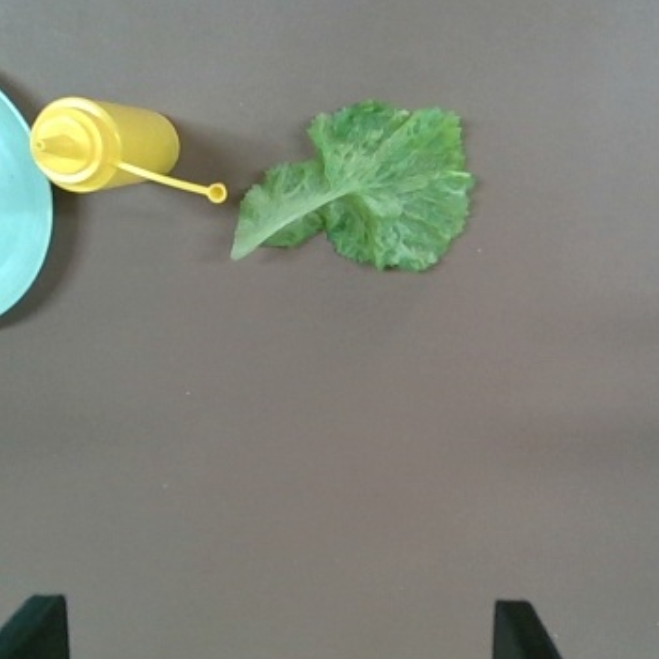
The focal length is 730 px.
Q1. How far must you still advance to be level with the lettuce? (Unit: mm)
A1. ~346mm

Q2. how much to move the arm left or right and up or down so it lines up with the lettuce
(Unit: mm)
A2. Right 37mm, up 134mm

